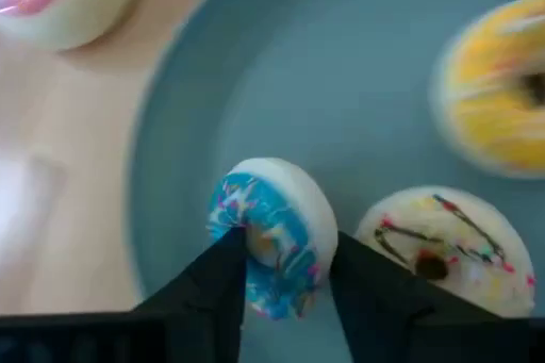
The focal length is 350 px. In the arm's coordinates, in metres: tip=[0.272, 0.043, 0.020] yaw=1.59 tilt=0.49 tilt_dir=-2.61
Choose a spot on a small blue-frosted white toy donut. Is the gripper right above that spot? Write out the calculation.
Small blue-frosted white toy donut: at (273, 240)
Going straight down, the gripper lands at: (291, 243)
Error right in the image ≈ -0.001 m
Error up in the image ≈ 0.003 m
Image right, in the arm's axes = (cos(yaw), sin(yaw)) = (cos(1.59), sin(1.59)) = (-0.019, 1.000)
Image up, in the arm's axes = (-sin(yaw), cos(yaw)) = (-1.000, -0.019)
Move = error right · image right + error up · image up = -0.001 · (-0.019, 1.000) + 0.003 · (-1.000, -0.019) = (-0.003, -0.001) m
Goal = tip + move = (0.272, 0.043) + (-0.003, -0.001) = (0.269, 0.042) m
Length of the move = √((-0.003)² + (-0.001)²) = 0.003 m
Lined up (within 0.02 m)? 0.003 < 0.02, so yes
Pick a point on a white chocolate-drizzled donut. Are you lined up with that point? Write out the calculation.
White chocolate-drizzled donut: at (448, 250)
Going straight down, the gripper lands at: (291, 243)
Error right in the image ≈ 0.044 m
Error up in the image ≈ 0.000 m
Image right, in the arm's axes = (cos(yaw), sin(yaw)) = (cos(1.59), sin(1.59)) = (-0.019, 1.000)
Image up, in the arm's axes = (-sin(yaw), cos(yaw)) = (-1.000, -0.019)
Move = error right · image right + error up · image up = 0.044 · (-0.019, 1.000) + 0.000 · (-1.000, -0.019) = (-0.001, 0.044) m
Goal = tip + move = (0.272, 0.043) + (-0.001, 0.044) = (0.271, 0.087) m
Length of the move = √((-0.001)² + 0.044²) = 0.044 m
Lined up (within 0.02 m)? 0.044 ≥ 0.02, so no
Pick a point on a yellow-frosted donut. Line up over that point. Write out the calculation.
Yellow-frosted donut: at (523, 91)
Going straight down, the gripper lands at: (291, 243)
Error right in the image ≈ 0.065 m
Error up in the image ≈ 0.044 m
Image right, in the arm's axes = (cos(yaw), sin(yaw)) = (cos(1.59), sin(1.59)) = (-0.019, 1.000)
Image up, in the arm's axes = (-sin(yaw), cos(yaw)) = (-1.000, -0.019)
Move = error right · image right + error up · image up = 0.065 · (-0.019, 1.000) + 0.044 · (-1.000, -0.019) = (-0.045, 0.064) m
Goal = tip + move = (0.272, 0.043) + (-0.045, 0.064) = (0.227, 0.107) m
Length of the move = √((-0.045)² + 0.064²) = 0.078 m
Already lined up (within 0.02 m)? 0.078 ≥ 0.02, so no
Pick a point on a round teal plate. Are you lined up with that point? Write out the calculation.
Round teal plate: at (343, 116)
Going straight down, the gripper lands at: (291, 243)
Error right in the image ≈ 0.016 m
Error up in the image ≈ 0.045 m
Image right, in the arm's axes = (cos(yaw), sin(yaw)) = (cos(1.59), sin(1.59)) = (-0.019, 1.000)
Image up, in the arm's axes = (-sin(yaw), cos(yaw)) = (-1.000, -0.019)
Move = error right · image right + error up · image up = 0.016 · (-0.019, 1.000) + 0.045 · (-1.000, -0.019) = (-0.045, 0.015) m
Goal = tip + move = (0.272, 0.043) + (-0.045, 0.015) = (0.227, 0.058) m
Length of the move = √((-0.045)² + 0.015²) = 0.047 m
Lined up (within 0.02 m)? 0.047 ≥ 0.02, so no
